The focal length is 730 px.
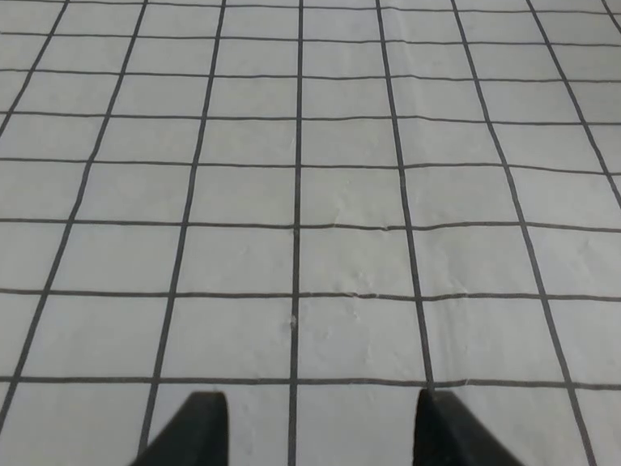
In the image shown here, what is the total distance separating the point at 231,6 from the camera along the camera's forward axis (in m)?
0.481

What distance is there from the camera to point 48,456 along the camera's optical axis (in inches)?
9.57

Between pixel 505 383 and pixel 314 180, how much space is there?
13.5cm

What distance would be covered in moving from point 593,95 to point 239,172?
205 millimetres

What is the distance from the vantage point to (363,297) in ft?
0.974

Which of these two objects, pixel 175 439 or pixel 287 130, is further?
pixel 287 130

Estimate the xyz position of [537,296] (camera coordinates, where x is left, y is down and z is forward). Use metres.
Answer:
(-0.093, 0.026, 0.301)

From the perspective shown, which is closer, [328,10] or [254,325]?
[254,325]

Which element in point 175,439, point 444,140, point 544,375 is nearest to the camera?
point 175,439

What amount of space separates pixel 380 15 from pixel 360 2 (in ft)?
0.072

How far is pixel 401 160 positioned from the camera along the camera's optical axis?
0.365 m

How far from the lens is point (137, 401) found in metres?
0.259

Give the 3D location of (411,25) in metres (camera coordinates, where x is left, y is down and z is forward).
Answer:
(-0.064, -0.131, 0.468)

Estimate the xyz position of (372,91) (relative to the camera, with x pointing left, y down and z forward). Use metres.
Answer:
(-0.034, -0.079, 0.411)

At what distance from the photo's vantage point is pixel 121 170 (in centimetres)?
35.2

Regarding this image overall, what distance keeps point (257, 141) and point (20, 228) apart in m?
0.122

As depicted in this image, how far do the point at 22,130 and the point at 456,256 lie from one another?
22.6cm

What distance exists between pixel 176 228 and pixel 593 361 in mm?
180

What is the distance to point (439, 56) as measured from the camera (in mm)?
441

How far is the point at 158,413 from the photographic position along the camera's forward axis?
0.261 meters

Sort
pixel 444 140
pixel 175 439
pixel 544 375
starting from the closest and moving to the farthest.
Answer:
pixel 175 439, pixel 544 375, pixel 444 140

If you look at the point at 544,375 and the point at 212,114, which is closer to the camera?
the point at 544,375

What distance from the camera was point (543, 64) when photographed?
1.431 feet
